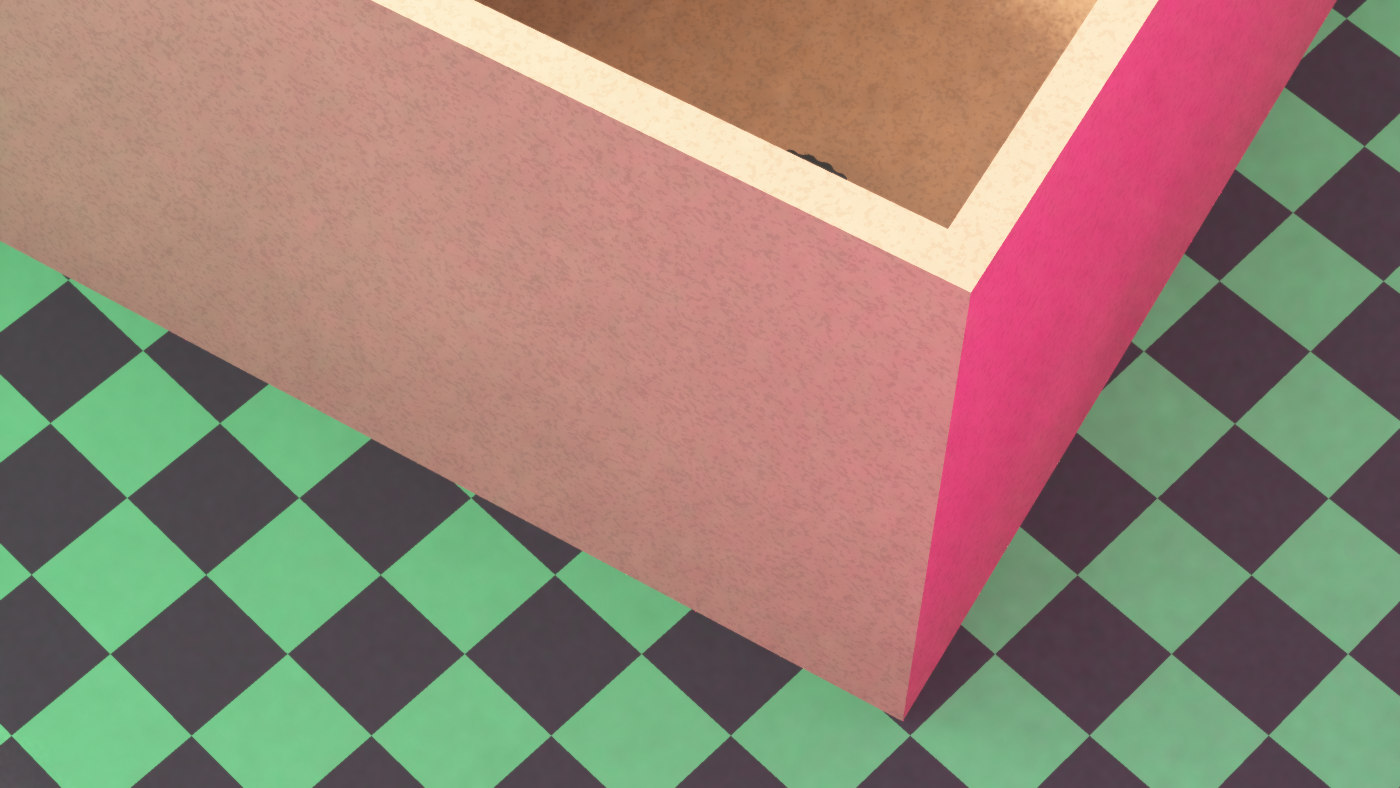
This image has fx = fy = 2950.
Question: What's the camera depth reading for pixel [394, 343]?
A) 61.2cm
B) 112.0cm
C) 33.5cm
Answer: A)

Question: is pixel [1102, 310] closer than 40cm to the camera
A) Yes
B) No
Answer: B)

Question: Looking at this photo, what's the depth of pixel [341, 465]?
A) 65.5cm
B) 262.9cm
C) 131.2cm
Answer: A)

